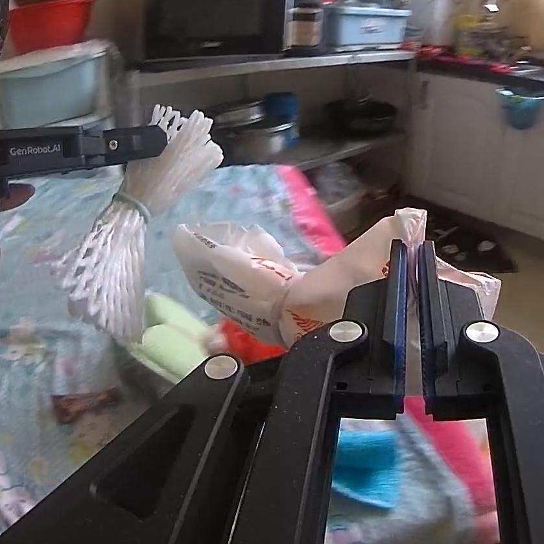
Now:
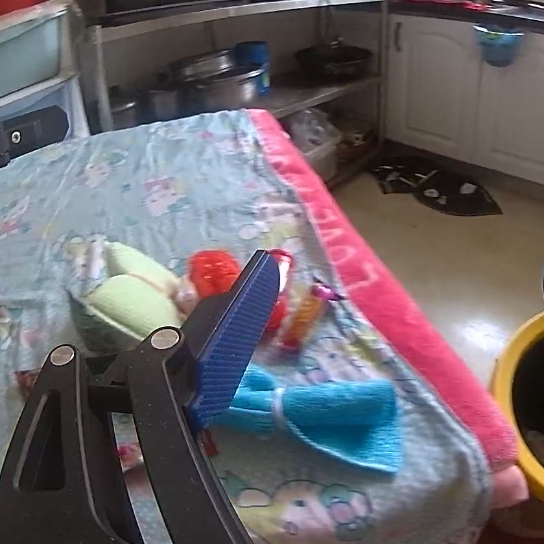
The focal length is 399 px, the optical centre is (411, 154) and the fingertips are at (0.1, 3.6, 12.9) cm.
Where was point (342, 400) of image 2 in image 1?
[351, 446]
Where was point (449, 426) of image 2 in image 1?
[441, 474]
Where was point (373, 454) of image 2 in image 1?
[373, 492]
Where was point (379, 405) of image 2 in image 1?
[382, 452]
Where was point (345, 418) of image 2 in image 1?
[351, 461]
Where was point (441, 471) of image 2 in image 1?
[430, 510]
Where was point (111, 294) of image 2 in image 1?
[154, 341]
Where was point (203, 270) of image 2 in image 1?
[235, 325]
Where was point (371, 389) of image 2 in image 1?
[377, 438]
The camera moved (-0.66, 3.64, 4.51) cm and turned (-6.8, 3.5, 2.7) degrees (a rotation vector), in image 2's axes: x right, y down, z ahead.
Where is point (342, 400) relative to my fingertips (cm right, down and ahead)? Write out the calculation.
Same point in image 1: (351, 446)
Lens distortion: too large to triangulate
Estimated depth ≈ 22.6 cm
Right of the camera ≈ -4.6 cm
Down from the camera ≈ 16.4 cm
Offset = (right, down, depth) - fingertips = (-4.6, 16.4, 22.6) - (0.1, 3.6, 12.9) = (-4.7, 12.8, 9.7) cm
If I closed now, would that point be between the fingertips? no
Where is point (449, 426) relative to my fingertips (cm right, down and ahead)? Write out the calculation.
Same point in image 1: (441, 474)
Lens distortion: too large to triangulate
Estimated depth ≈ 24.0 cm
Right of the camera ≈ 2.7 cm
Down from the camera ≈ 19.9 cm
Offset = (right, down, depth) - fingertips = (2.7, 19.9, 24.0) - (0.1, 3.6, 12.9) = (2.6, 16.3, 11.1) cm
If I closed now, would that point be between the fingertips? no
